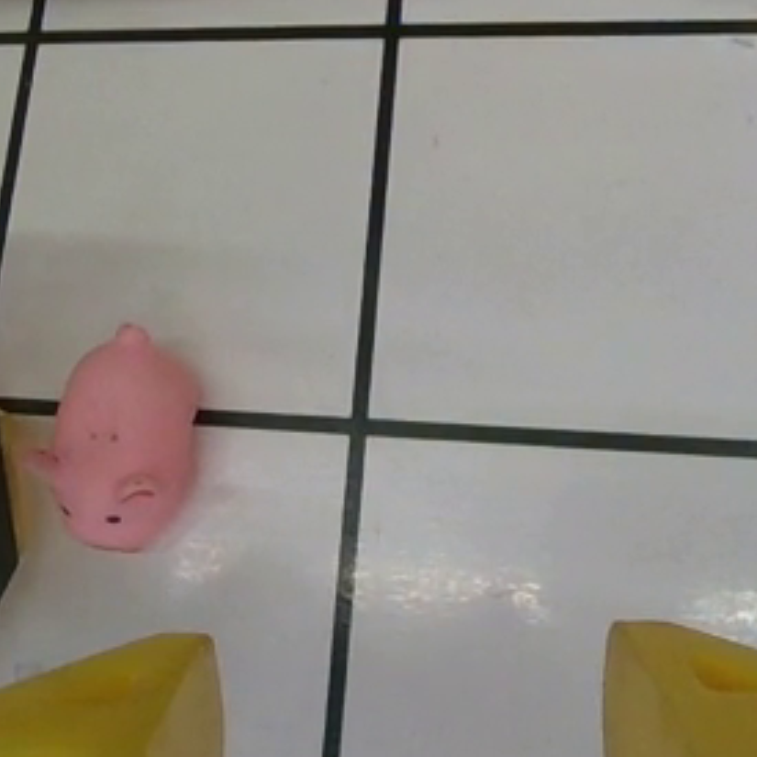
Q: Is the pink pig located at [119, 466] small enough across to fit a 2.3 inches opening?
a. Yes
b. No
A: a. Yes
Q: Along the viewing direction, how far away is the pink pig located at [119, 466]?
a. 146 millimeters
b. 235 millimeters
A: b. 235 millimeters
